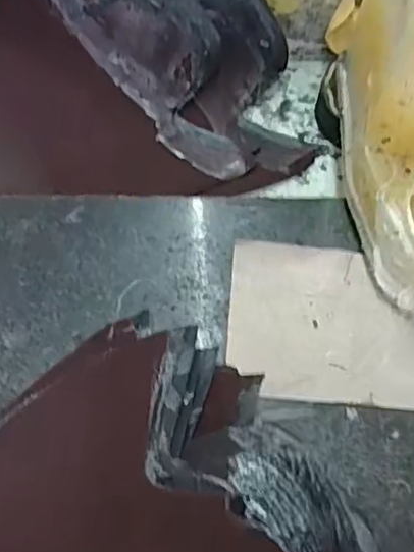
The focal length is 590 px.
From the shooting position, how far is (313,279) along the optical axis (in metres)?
0.347

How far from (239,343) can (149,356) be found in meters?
0.082

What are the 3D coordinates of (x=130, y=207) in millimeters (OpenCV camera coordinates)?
(-48, -43, 372)

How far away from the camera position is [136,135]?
423 millimetres

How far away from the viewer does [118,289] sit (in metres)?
0.345

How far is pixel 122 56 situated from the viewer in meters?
0.421

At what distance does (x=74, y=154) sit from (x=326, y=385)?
0.781 ft

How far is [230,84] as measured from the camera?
438mm

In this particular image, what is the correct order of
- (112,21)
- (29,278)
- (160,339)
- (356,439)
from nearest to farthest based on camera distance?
(160,339) < (356,439) < (29,278) < (112,21)

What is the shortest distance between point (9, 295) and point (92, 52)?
189mm

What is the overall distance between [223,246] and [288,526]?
17.8 centimetres

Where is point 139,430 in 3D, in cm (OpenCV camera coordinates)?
(-2.8, 6.4, 24.5)

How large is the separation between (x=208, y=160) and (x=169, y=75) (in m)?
0.068

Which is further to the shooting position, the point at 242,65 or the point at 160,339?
the point at 242,65

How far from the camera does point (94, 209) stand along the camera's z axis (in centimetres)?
37.3

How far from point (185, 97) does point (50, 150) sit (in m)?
0.103

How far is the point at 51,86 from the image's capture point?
42.4 cm

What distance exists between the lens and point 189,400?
0.260 metres

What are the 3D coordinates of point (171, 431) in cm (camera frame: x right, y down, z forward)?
(-1.5, 6.5, 24.6)

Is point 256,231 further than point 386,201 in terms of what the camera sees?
Yes

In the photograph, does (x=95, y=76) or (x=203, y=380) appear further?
(x=95, y=76)

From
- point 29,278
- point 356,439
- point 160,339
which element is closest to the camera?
point 160,339

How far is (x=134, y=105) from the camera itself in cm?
42.6
